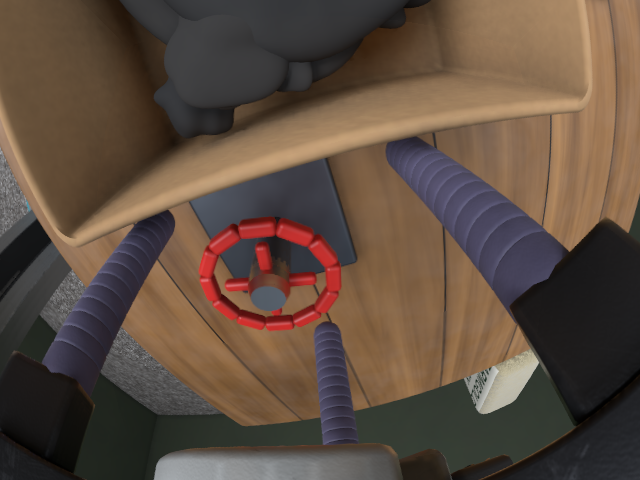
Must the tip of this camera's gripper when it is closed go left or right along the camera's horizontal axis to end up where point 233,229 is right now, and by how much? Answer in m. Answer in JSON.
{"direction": "left", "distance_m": 0.037}

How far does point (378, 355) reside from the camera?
1.224 feet

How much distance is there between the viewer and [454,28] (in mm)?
132

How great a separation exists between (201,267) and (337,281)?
0.087m

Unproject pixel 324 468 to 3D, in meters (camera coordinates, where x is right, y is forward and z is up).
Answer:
(0.001, 0.031, -0.031)

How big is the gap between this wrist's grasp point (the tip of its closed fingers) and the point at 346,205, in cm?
11.1

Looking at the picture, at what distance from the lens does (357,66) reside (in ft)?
0.564

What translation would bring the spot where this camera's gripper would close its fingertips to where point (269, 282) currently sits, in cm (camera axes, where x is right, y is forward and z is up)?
(-1.7, 2.7, -2.5)

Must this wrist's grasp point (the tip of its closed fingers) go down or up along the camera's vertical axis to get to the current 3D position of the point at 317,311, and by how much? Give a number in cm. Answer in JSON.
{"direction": "down", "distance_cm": 5.0}

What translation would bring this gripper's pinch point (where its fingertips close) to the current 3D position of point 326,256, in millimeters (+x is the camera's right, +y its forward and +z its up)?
(17, 30, -9)

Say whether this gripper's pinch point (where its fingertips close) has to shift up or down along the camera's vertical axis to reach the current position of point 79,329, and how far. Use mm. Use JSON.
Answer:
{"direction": "down", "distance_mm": 24}

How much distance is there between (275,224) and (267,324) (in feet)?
0.278

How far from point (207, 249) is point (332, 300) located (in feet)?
0.292

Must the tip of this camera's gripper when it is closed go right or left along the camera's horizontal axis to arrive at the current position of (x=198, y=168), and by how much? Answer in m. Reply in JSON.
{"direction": "left", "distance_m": 0.028}

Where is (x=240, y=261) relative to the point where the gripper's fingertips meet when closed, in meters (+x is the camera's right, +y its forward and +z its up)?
(-0.060, 0.113, -0.019)

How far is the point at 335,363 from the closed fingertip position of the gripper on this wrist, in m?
0.069

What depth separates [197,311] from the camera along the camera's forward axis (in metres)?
0.300

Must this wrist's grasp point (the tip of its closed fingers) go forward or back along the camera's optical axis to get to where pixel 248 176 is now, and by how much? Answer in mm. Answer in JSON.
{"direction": "back", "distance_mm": 64}

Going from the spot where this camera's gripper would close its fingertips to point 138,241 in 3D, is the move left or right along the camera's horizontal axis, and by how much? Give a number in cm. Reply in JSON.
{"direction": "left", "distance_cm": 5.7}

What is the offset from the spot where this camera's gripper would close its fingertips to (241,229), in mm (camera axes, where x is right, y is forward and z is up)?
(-31, 16, 6)
